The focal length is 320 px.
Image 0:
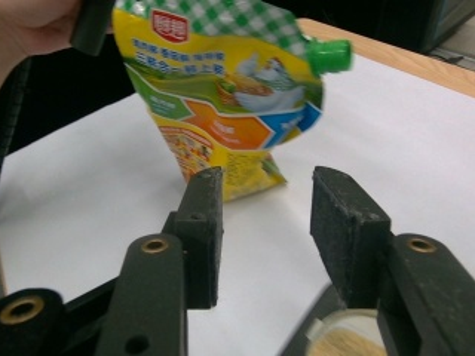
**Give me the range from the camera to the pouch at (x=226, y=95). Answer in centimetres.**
around 20.6 cm

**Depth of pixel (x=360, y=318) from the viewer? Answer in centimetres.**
around 22.9 cm

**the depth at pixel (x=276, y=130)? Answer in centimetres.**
around 22.2 cm

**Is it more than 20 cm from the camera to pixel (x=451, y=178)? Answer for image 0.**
yes

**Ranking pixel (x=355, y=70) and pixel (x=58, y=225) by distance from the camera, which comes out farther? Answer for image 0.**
pixel (x=355, y=70)

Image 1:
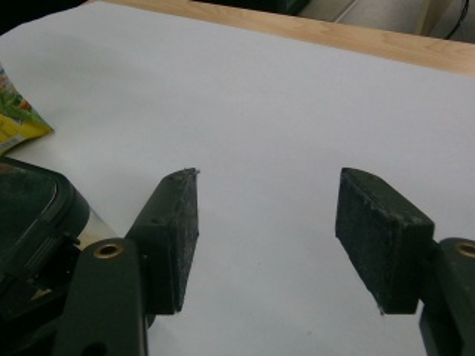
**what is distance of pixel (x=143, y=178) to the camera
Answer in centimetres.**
around 26.6 cm

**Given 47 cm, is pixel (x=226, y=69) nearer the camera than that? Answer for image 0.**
yes

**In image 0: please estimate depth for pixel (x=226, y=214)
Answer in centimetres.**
around 31.2 cm

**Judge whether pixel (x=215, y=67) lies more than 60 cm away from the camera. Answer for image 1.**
no

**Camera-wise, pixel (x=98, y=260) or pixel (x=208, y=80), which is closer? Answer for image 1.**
pixel (x=98, y=260)

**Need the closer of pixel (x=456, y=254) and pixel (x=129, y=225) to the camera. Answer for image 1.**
pixel (x=456, y=254)

